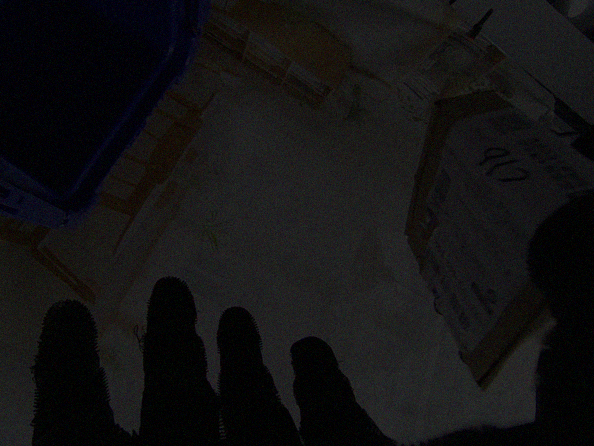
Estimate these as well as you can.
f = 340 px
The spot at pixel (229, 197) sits 648 millimeters from the camera.
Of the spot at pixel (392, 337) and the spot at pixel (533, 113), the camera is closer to the spot at pixel (392, 337).
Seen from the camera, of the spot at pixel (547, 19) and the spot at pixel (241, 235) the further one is the spot at pixel (547, 19).
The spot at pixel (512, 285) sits 149 millimeters from the camera.
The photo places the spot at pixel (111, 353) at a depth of 516 millimeters.
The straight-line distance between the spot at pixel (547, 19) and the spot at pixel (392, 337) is 2075 millimeters.
